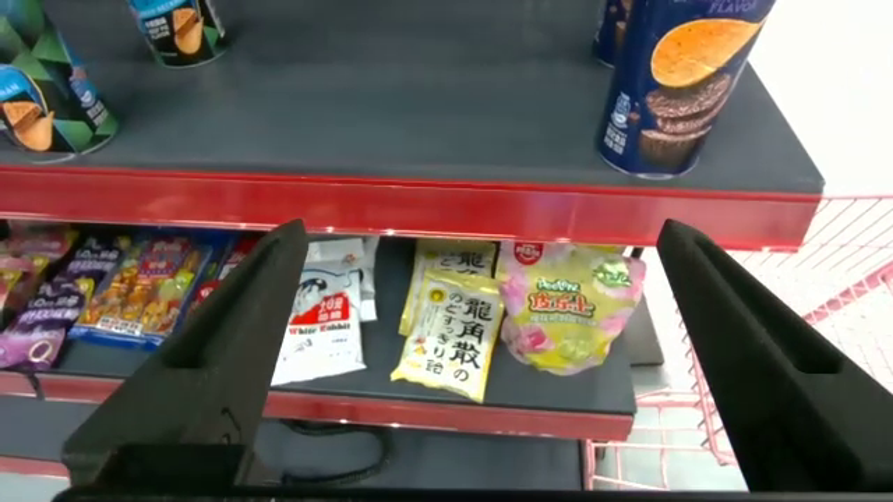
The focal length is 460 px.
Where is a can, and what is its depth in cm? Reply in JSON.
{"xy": [689, 35], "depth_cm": 22.3}
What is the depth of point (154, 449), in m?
0.063
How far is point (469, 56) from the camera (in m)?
0.405
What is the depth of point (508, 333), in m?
0.674
